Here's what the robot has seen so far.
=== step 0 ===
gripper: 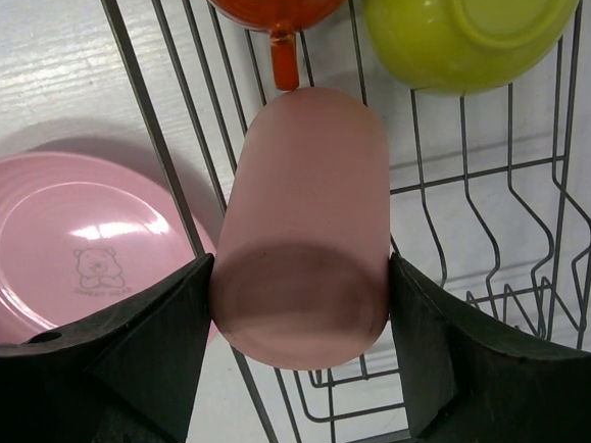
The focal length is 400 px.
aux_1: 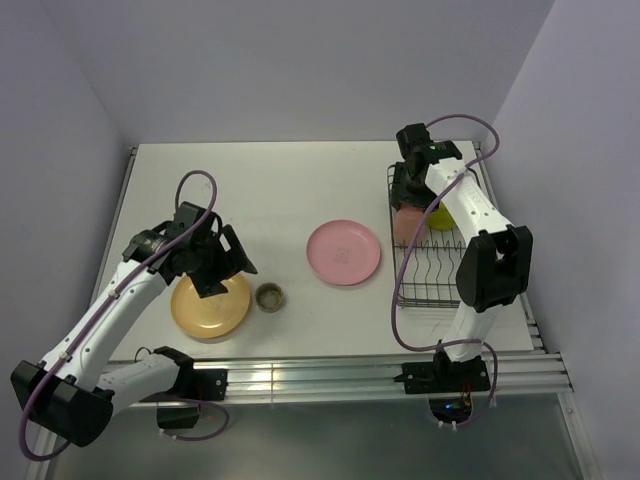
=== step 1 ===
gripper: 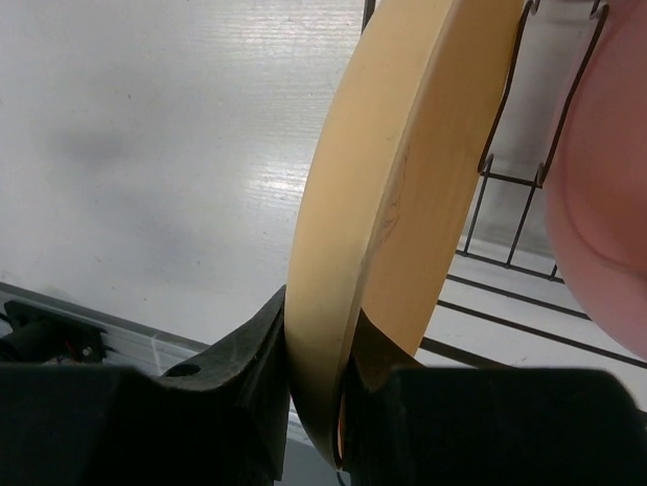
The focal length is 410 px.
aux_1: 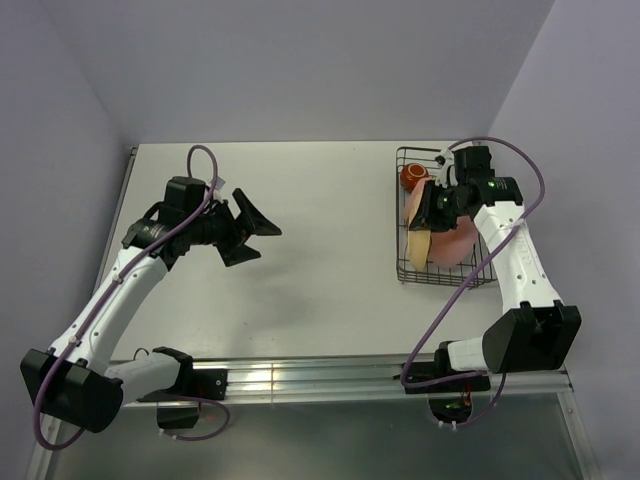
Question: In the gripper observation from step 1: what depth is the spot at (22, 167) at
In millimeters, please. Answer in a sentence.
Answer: From where the picture was taken, the spot at (22, 167) is about 513 millimeters away.

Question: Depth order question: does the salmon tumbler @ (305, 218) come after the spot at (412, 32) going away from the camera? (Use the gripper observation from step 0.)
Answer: Nope.

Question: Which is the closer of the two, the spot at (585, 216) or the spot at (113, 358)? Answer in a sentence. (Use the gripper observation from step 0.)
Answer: Between the spot at (585, 216) and the spot at (113, 358), the one closer to the camera is the spot at (113, 358).

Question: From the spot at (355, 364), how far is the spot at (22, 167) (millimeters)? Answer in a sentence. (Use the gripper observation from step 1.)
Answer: Going straight from the spot at (355, 364) to the spot at (22, 167) covers 590 millimeters.

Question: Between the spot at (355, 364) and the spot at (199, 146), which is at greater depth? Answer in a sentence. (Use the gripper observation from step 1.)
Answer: Given the spot at (355, 364) and the spot at (199, 146), the farther one from the lens is the spot at (199, 146).

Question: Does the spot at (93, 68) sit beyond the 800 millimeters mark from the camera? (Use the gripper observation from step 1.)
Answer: Nope.

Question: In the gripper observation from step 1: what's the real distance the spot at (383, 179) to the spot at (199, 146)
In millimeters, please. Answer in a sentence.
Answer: Taking depth into account, the spot at (383, 179) and the spot at (199, 146) are 354 millimeters apart.

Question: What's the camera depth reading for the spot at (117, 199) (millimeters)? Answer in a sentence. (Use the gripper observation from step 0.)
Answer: The spot at (117, 199) is at a depth of 290 millimeters.

